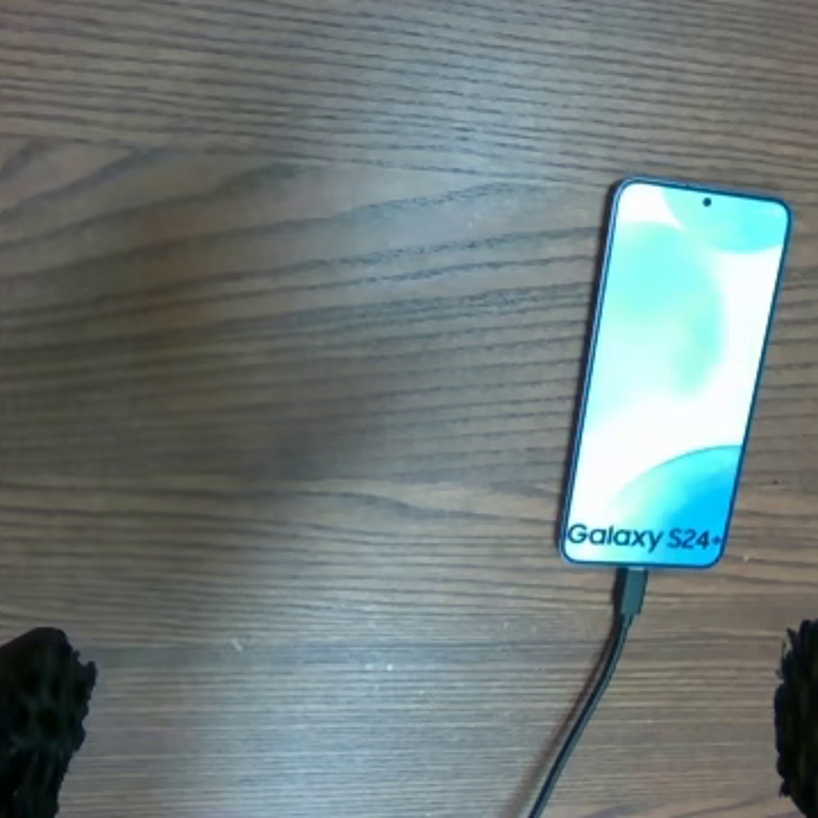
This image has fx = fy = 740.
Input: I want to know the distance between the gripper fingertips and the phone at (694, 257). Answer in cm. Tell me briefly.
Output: approx 23.8 cm
